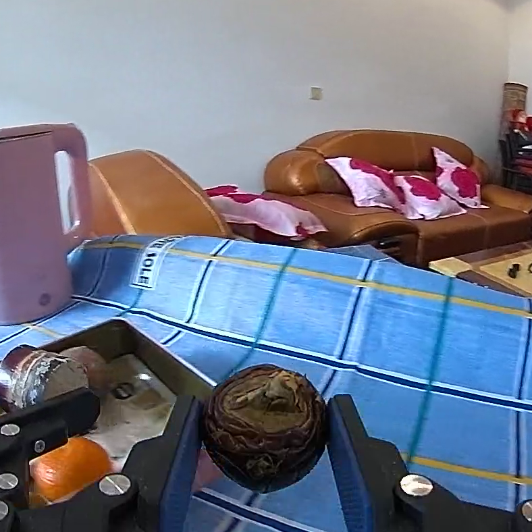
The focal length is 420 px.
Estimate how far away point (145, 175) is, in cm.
123.0
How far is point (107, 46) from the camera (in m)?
1.84
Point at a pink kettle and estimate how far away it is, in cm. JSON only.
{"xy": [13, 240], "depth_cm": 38.6}
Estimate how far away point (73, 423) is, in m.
0.15
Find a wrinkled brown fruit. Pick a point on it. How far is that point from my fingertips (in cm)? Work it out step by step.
Where the fingertips would meet: at (263, 412), depth ≈ 12.9 cm
Wrinkled brown fruit: at (264, 419), depth ≈ 10.8 cm
Ahead = object depth - fingertip depth = 10.8 - 12.9 = -2.1 cm
Right of the fingertips ≈ 0.0 cm
Down from the fingertips ≈ -0.4 cm
Straight-line distance = √(ahead² + right² + down²) = √((-2.1)² + 0.0² + (-0.4)²) = 2.1 cm
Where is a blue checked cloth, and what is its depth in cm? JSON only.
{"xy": [509, 398], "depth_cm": 28.2}
